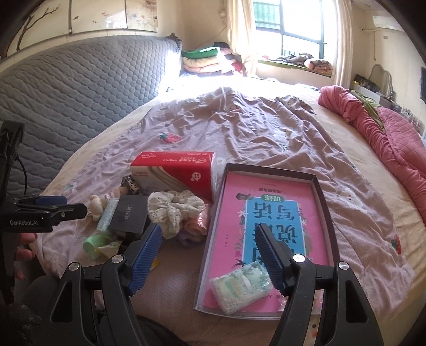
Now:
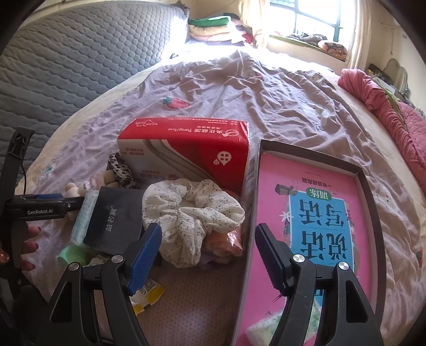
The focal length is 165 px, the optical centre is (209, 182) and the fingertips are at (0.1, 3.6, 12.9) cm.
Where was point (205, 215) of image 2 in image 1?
[181, 206]
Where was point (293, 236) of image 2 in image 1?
[246, 226]
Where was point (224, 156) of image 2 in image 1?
[196, 175]
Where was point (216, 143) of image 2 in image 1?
[191, 167]
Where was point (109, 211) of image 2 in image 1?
[126, 208]
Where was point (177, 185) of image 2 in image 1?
[168, 193]
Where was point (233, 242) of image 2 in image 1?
[199, 223]
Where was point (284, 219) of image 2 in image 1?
[241, 215]
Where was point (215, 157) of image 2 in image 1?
[191, 176]
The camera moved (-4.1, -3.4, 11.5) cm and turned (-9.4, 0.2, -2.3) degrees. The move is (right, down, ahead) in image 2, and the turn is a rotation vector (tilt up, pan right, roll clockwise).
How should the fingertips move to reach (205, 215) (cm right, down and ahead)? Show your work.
Same point in image 1: (181, 206)
Lens distortion: small
With the camera's turn undone = (181, 206) rotated by (9.4, -0.2, 2.3) degrees = (180, 178)
Parallax in y = 178 - 215 = -37 px
Pixels from centre = 178 - 182 = -4 px
Depth = (focal length * move down - pixels from centre * move ahead) / parallax = (165 * (-3.4) - (-4) * 11.5) / (-37) = (-561 - (-46)) / (-37) = -515 / (-37) = 13.9 cm
Right of the camera = (x - centre x) * depth / focal length = (205 - 209) * 13.9 / 165 = -0.3 cm
Down from the camera = (y - centre y) * depth / focal length = (215 - 182) * 13.9 / 165 = 2.8 cm
Offset = (right, down, depth) - fingertips = (-0.3, 2.8, 13.9) - (0.1, 3.6, 12.9) = (-0.4, -0.8, 1.0) cm
Is that point where the fingertips would close? maybe
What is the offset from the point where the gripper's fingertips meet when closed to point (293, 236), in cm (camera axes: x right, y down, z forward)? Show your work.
Same point in image 1: (246, 226)
Lens distortion: too large to triangulate
Depth ≈ 18.0 cm
Right of the camera ≈ 10.4 cm
Down from the camera ≈ 6.8 cm
Offset = (right, down, depth) - fingertips = (10.4, 6.8, 18.0) - (0.1, 3.6, 12.9) = (10.3, 3.2, 5.1) cm
Is that point where the fingertips would close? no
